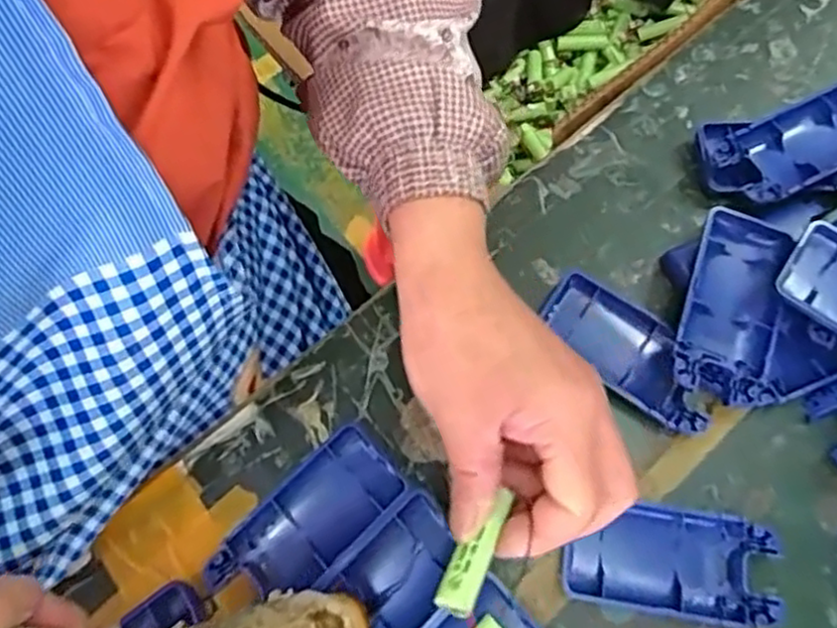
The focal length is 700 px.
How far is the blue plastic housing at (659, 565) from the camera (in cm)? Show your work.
Edges: (562, 563), (780, 600)
Actual size ≈ 9.9 cm
Size in the image = sqrt((780 - 562)^2 + (600 - 563)^2) = 221 px
Distance from the camera = focal length * actual size / size in the image = 700 * 9.9 / 221 = 31.4 cm
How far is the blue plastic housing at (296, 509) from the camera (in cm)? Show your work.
Edges: (367, 433), (209, 591)
Actual size ≈ 10.4 cm
Size in the image = sqrt((367 - 209)^2 + (591 - 433)^2) = 223 px
Distance from the camera = focal length * actual size / size in the image = 700 * 10.4 / 223 = 32.6 cm
